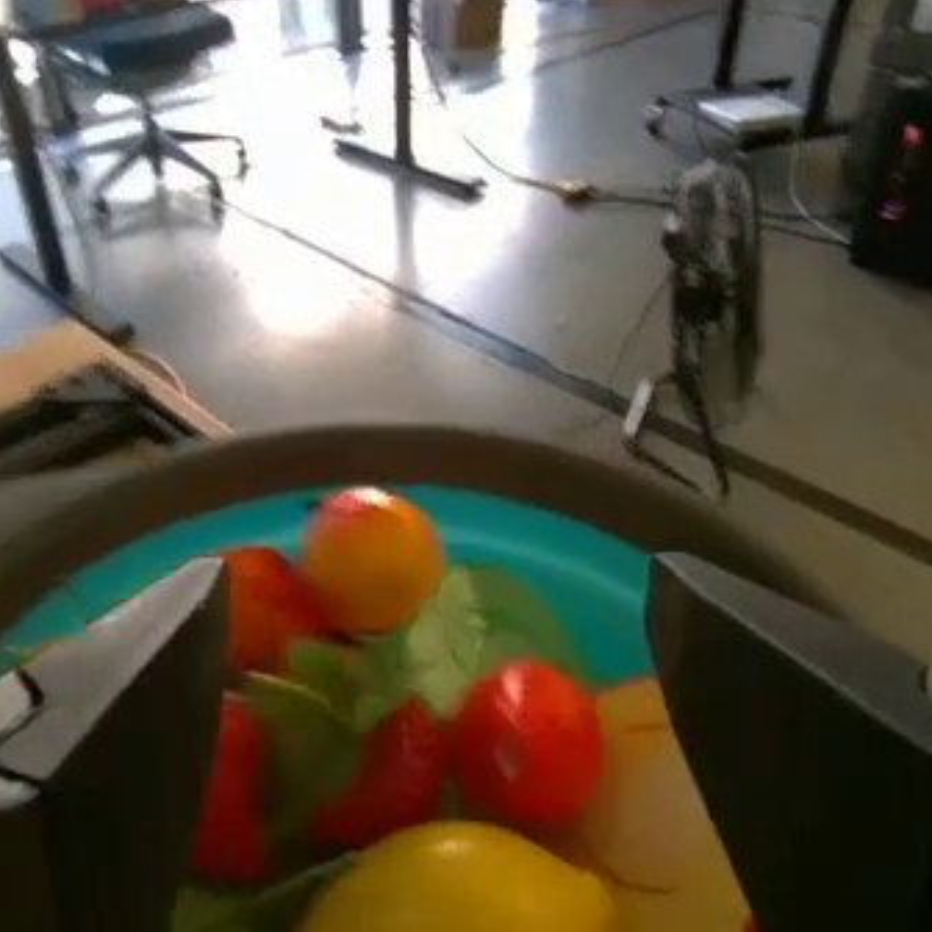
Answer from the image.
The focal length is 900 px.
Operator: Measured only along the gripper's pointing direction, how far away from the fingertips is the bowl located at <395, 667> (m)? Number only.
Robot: 0.051
